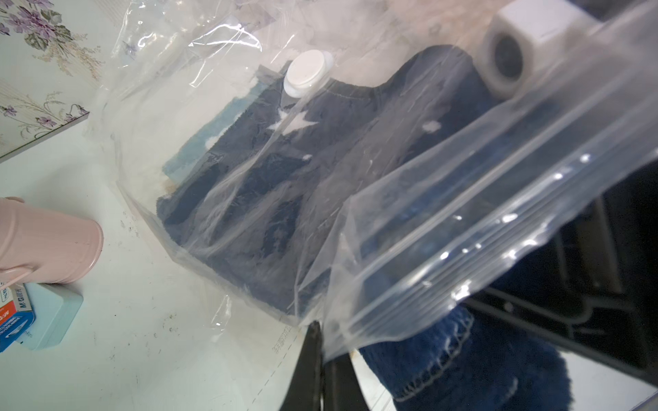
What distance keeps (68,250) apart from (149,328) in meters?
0.145

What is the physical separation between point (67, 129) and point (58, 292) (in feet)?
1.001

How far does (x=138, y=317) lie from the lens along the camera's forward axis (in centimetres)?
30.6

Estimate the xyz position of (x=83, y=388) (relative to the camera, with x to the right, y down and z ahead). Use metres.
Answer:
(-0.305, 0.219, 0.288)

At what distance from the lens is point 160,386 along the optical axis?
0.916ft

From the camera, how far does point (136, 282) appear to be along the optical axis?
1.051 feet

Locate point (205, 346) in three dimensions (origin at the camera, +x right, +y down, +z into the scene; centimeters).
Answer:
(-15.0, 16.7, 28.7)

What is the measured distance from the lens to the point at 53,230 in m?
0.290

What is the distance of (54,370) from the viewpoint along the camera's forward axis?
0.981 ft

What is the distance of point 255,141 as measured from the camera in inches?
10.80

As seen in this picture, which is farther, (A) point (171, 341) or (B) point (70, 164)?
(B) point (70, 164)

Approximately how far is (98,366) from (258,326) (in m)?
0.214

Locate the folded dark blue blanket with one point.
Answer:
(266,185)

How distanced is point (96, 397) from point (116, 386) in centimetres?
2.7

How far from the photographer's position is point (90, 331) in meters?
0.308

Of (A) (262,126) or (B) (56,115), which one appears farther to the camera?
(B) (56,115)

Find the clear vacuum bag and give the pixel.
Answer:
(179, 107)

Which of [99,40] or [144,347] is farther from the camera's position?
[99,40]

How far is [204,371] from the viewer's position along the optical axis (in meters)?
0.279
